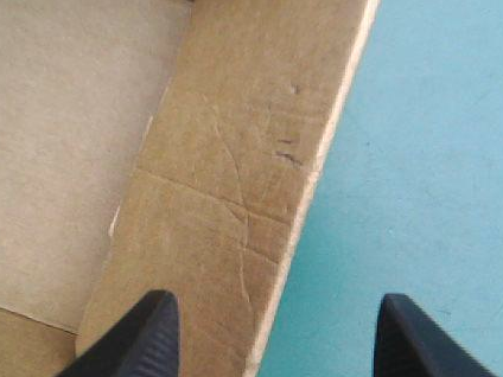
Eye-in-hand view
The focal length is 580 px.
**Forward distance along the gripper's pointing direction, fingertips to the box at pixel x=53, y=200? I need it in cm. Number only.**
17.0

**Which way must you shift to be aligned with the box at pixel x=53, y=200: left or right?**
left

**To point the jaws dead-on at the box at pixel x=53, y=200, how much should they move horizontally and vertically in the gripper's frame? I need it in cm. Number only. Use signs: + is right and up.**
-11.1, -4.1

